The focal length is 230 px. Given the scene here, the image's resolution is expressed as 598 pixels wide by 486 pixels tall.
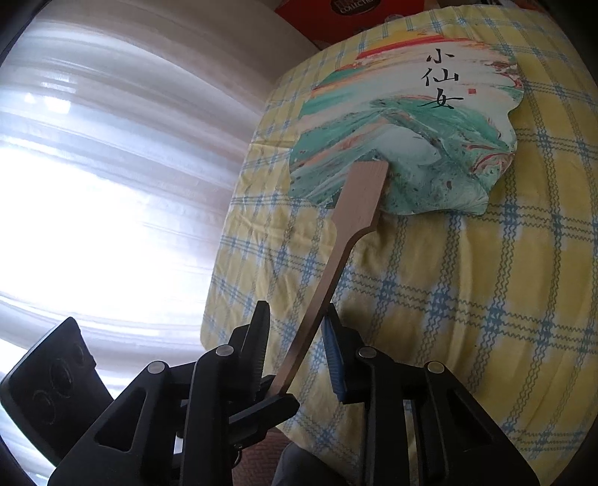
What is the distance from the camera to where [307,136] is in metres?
0.18

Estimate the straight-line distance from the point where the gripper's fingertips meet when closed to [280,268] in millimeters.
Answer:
48

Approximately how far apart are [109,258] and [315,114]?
394 mm

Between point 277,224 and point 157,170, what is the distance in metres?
0.29

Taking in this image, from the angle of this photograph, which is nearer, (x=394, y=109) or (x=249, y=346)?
(x=249, y=346)

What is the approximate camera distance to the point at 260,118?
0.906ft

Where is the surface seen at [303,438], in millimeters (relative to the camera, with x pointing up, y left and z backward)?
(-123, -7, -112)

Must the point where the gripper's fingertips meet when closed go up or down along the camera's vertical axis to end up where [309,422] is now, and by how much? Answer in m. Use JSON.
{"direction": "down", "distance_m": 0.072}

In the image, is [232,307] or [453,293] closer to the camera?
[453,293]

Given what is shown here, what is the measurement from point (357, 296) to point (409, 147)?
3.55 inches

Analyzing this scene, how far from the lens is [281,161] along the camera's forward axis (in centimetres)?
20.8

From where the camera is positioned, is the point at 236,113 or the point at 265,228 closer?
the point at 265,228

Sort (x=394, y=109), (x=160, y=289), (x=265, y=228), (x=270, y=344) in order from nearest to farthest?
(x=394, y=109) < (x=270, y=344) < (x=265, y=228) < (x=160, y=289)

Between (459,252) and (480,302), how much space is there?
0.03m

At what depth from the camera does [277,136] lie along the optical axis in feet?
0.74

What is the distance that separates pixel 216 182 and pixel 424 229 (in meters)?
0.40

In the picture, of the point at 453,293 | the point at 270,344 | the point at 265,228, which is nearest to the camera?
the point at 453,293

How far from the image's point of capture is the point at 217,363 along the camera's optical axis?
69mm

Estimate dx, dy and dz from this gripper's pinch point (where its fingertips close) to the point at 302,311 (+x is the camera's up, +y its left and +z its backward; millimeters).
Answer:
(-4, -5, -16)

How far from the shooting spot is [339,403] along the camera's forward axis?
10.5 cm

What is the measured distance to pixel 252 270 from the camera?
20.1 centimetres

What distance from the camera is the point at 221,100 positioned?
28.3 centimetres

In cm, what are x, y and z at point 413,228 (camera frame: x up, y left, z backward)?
(1.0, -6.0, -10.5)

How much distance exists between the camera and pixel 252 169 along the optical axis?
9.73 inches

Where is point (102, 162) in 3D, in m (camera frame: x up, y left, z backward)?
(0.139, 0.307, -0.258)

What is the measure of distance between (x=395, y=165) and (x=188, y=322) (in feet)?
1.56

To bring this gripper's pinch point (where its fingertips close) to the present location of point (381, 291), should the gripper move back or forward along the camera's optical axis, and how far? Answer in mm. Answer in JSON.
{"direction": "back", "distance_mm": 19}
